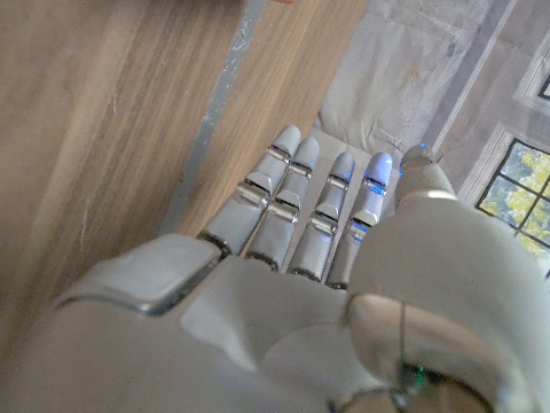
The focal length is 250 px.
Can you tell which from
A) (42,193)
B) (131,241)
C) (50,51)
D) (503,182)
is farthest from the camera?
(503,182)

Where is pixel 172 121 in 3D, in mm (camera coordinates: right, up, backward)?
(-65, 51, -182)

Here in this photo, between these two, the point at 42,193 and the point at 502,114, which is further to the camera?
the point at 502,114

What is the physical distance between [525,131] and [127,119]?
48.4cm

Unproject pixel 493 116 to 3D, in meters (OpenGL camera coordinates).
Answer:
(0.329, 0.126, -0.342)

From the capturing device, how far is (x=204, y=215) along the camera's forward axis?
266 millimetres

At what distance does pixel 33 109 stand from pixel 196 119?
0.299ft

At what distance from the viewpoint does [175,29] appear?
0.15m

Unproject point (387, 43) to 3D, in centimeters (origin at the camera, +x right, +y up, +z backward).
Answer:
(18.8, 24.9, -40.5)

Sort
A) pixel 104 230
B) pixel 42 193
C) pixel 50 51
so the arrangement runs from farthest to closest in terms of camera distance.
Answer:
pixel 104 230, pixel 42 193, pixel 50 51

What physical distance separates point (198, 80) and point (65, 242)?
4.61 inches

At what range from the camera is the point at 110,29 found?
0.13m

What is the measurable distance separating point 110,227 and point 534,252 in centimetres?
51.3

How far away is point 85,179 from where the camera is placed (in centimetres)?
15.1

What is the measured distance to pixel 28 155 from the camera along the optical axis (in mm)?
126

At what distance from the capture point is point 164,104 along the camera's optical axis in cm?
17.1

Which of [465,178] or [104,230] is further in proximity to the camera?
[465,178]

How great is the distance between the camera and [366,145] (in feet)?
1.36

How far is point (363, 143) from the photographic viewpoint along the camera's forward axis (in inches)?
16.37

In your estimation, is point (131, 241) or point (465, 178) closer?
point (131, 241)

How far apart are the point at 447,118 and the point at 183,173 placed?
1.262 feet

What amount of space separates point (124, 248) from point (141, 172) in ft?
0.17

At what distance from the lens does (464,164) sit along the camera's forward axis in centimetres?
35.5
